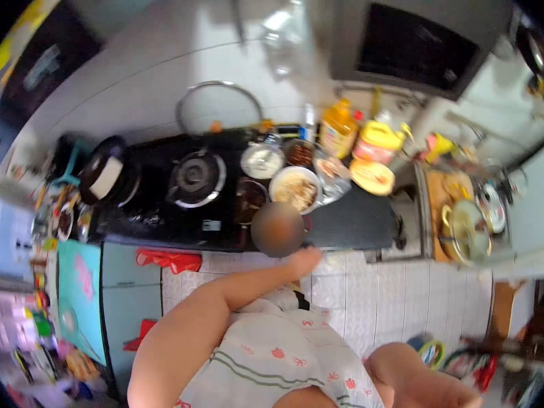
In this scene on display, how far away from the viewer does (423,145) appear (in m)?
0.720

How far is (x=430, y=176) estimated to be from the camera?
705 mm

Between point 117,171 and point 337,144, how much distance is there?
78.7 cm

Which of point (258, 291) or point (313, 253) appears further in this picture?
point (313, 253)

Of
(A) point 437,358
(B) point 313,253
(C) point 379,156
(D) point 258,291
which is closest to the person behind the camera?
(D) point 258,291

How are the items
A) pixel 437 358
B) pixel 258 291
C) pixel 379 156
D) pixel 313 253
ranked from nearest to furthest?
1. pixel 258 291
2. pixel 313 253
3. pixel 379 156
4. pixel 437 358

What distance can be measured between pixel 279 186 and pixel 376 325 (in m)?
1.316

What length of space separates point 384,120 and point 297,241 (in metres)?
0.524

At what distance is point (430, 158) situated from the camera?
709 millimetres

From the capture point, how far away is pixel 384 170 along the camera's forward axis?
2.268ft

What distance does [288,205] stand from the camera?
0.695 meters

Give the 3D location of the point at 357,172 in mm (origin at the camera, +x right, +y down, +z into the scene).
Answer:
(313, -117, 720)

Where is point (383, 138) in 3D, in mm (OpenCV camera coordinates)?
(370, -220, 603)

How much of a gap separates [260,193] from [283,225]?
0.491ft

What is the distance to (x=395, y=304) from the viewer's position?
1.246 meters

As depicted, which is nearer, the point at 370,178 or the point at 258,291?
the point at 258,291

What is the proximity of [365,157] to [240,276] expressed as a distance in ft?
1.921

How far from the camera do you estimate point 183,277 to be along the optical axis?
4.763 ft

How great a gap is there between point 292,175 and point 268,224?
0.656 ft

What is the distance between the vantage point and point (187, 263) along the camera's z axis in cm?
120.2

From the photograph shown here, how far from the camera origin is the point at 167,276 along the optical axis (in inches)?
56.43

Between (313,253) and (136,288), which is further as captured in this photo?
(136,288)

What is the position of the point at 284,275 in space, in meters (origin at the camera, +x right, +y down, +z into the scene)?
(0.031, 0.178, 0.500)
